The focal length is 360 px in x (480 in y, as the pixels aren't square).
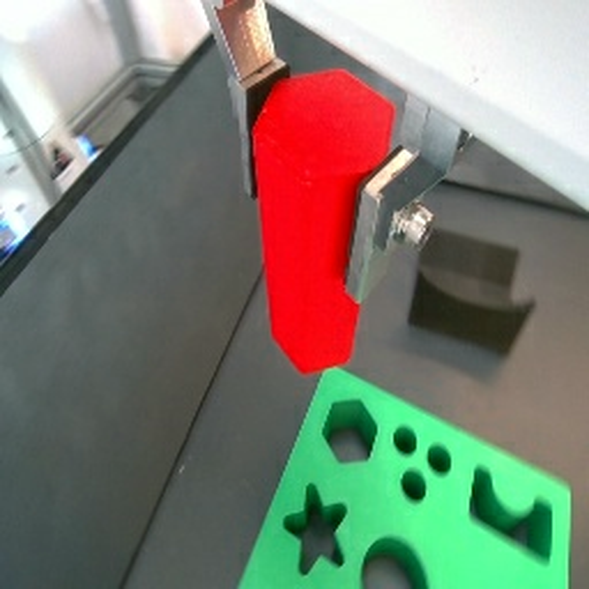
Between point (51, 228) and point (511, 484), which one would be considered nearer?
point (511, 484)

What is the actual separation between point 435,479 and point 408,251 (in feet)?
0.880

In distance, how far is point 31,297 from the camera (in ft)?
1.085

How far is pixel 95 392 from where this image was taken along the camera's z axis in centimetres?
35.5

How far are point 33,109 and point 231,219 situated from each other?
27.7cm

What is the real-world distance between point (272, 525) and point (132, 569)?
0.507 ft

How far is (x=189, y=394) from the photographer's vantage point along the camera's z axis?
41.9cm

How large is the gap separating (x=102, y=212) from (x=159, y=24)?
681 mm

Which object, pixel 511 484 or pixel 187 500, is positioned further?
pixel 187 500

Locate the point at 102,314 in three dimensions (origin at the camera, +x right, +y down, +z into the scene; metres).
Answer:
(-0.192, 0.013, 0.372)

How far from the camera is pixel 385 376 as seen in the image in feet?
1.412

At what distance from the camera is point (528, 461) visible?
1.209 ft

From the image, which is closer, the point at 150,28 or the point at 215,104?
the point at 215,104

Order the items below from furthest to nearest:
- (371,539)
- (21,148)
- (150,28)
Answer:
(150,28) > (21,148) > (371,539)

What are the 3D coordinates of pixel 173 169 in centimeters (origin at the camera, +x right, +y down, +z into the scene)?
(-14.3, -12.1, 45.3)

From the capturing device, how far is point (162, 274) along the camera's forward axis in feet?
1.381

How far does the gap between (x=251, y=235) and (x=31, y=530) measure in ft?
1.133

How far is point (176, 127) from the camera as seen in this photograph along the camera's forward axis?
1.523 ft

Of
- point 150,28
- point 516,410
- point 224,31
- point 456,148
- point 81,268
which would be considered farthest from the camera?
point 150,28

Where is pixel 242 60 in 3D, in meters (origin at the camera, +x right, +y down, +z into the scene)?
(-0.016, -0.064, 0.129)

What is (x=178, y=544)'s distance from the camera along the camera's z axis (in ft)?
1.182

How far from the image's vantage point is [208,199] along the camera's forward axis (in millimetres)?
478

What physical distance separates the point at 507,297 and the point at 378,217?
437mm
